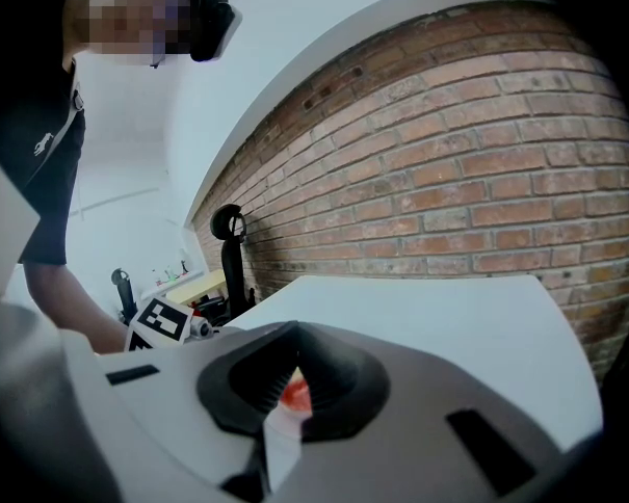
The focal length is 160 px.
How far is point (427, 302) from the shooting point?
30.5cm

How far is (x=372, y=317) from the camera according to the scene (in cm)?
33.0

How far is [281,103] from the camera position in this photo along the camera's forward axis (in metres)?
0.45

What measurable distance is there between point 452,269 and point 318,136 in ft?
1.79

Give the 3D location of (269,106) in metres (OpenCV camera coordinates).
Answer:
(-0.150, -0.504, 0.413)

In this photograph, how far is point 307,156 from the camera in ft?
1.58

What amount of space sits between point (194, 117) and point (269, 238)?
924 millimetres

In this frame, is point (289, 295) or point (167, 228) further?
point (167, 228)

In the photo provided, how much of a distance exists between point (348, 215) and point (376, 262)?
0.549ft

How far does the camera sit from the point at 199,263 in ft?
5.85

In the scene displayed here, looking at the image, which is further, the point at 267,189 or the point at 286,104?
the point at 267,189

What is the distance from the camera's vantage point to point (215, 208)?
108.1 cm

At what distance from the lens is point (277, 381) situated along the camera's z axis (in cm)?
7.8

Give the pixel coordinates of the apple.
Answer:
(295, 396)

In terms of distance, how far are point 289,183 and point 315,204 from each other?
145 millimetres

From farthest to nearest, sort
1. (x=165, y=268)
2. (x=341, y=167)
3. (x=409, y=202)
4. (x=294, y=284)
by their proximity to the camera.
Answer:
(x=165, y=268) > (x=294, y=284) > (x=341, y=167) > (x=409, y=202)

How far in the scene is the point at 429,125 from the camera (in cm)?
25.6

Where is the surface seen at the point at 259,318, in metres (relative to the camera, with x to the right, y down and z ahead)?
(-0.165, 0.204, 0.439)
